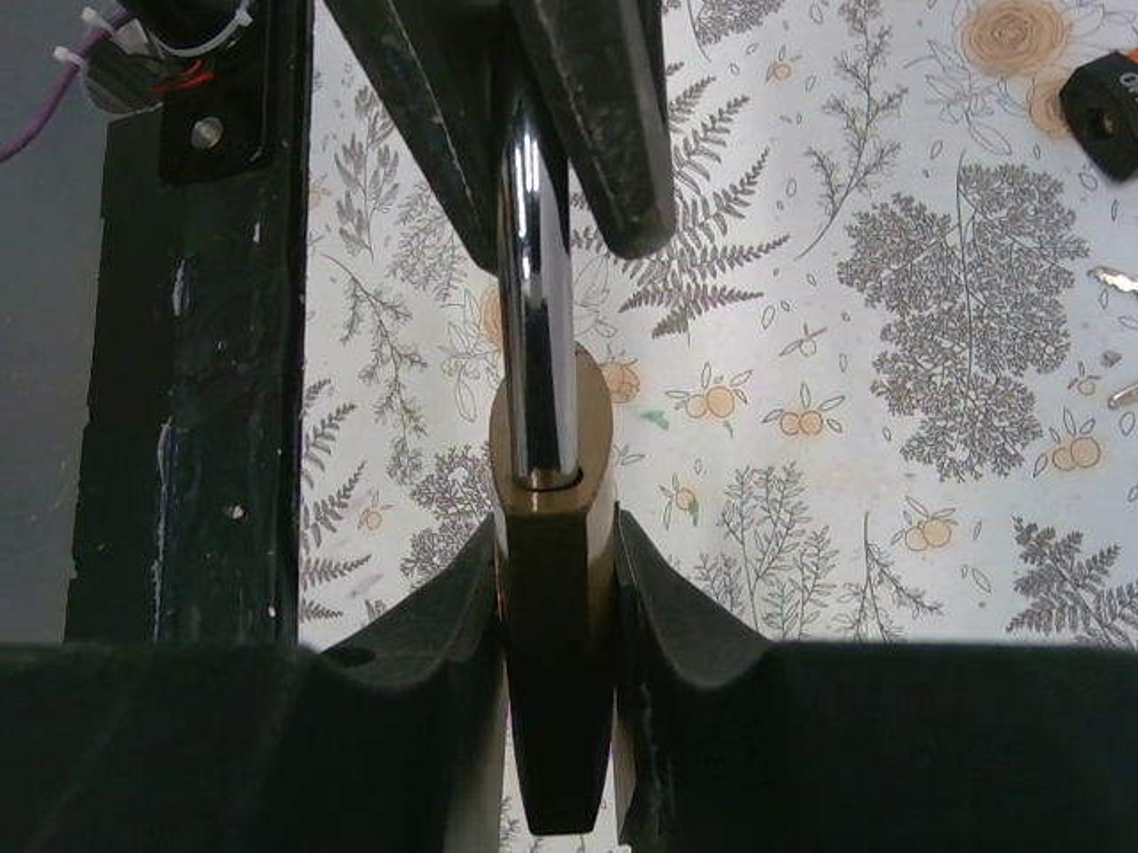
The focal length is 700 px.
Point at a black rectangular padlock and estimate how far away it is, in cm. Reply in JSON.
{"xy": [1099, 93], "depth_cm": 25.9}
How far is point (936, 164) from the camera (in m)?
0.287
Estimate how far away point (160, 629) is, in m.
0.332
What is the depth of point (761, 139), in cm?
30.9
